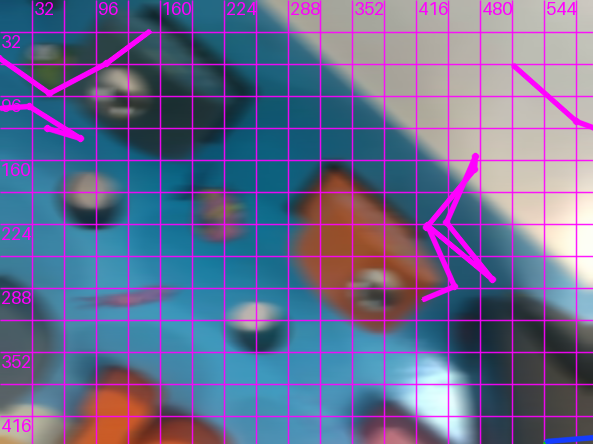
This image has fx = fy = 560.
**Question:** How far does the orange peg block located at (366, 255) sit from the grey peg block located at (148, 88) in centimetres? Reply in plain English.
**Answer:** The vector from the grey peg block located at (148, 88) to the orange peg block located at (366, 255) has a length of 4.1 centimeters.

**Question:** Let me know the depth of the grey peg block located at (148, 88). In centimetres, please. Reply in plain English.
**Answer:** The grey peg block located at (148, 88) sits 8.2 centimeters from the camera.

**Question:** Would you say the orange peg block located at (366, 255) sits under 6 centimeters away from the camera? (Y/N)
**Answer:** N.

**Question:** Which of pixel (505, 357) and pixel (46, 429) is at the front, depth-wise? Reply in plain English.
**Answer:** When pixel (505, 357) and pixel (46, 429) are compared by distance to the camera, the closer is pixel (505, 357).

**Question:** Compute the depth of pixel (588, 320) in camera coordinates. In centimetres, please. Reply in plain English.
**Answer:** Along the camera's viewing axis, pixel (588, 320) is 12.3 centimeters out.

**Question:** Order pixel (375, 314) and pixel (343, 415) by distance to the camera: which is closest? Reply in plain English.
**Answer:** Weighing pixel (375, 314) against pixel (343, 415) for camera distance, the nearer is pixel (375, 314).

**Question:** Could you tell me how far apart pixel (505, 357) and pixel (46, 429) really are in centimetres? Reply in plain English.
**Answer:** The direct distance between pixel (505, 357) and pixel (46, 429) works out to 11.3 centimeters.

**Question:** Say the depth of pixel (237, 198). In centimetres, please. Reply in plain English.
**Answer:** Pixel (237, 198) appears at a camera distance of 12.1 centimeters.

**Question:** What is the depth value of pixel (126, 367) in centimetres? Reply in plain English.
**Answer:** The depth of pixel (126, 367) is 13.3 centimeters.

